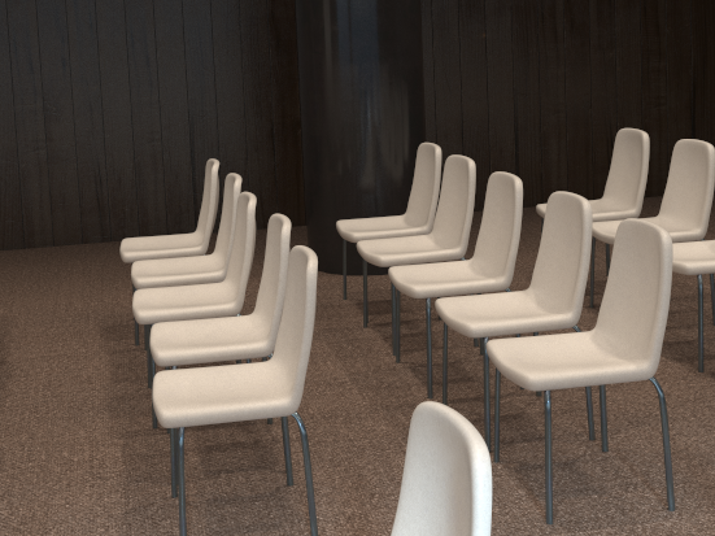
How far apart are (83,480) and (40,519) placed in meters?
0.33

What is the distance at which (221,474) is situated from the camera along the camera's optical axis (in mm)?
4268

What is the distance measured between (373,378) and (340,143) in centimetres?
215

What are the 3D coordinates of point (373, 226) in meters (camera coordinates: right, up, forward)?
(0.08, 0.23, 6.37)

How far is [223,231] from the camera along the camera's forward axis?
563 cm

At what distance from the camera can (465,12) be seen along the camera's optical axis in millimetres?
8764

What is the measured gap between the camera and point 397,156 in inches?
278

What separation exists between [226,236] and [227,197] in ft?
0.63

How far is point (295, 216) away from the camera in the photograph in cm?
878

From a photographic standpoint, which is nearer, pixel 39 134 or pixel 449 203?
pixel 449 203

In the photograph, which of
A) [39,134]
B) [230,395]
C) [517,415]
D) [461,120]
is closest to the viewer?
[230,395]

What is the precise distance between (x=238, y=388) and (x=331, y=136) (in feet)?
11.3

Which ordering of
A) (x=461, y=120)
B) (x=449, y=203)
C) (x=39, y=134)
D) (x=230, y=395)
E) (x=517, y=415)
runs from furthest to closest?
1. (x=461, y=120)
2. (x=39, y=134)
3. (x=449, y=203)
4. (x=517, y=415)
5. (x=230, y=395)

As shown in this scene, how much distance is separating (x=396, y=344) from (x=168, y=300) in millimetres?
1149

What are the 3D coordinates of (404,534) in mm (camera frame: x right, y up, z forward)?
(91, -540, 2439)

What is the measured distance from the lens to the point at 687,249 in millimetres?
5521

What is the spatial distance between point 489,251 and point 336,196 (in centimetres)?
197

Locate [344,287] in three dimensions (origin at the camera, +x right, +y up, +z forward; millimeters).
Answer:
(-78, -107, 6608)

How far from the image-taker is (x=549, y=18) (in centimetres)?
894

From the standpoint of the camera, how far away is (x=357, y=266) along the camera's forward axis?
7168mm

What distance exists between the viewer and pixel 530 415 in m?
4.78

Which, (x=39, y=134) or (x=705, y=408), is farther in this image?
(x=39, y=134)
